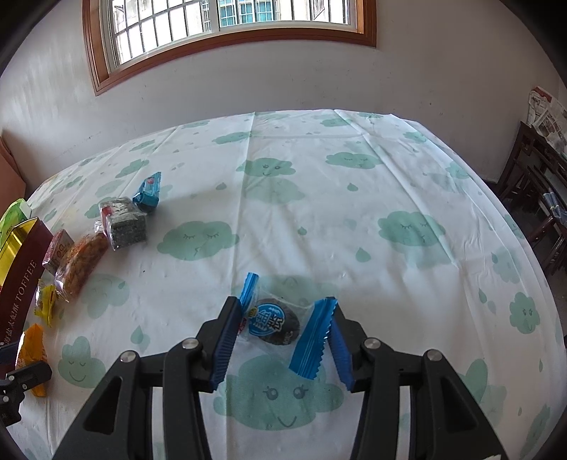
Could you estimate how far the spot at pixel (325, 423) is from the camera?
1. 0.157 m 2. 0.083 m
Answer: 2.
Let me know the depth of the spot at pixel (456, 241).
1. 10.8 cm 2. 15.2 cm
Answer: 2.
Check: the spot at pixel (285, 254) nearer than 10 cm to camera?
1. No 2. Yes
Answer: 1.
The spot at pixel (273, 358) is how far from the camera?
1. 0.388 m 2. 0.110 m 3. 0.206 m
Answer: 2.
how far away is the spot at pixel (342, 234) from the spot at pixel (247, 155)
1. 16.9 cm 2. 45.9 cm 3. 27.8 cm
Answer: 1.
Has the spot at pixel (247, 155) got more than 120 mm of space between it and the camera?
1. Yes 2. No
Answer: 1.
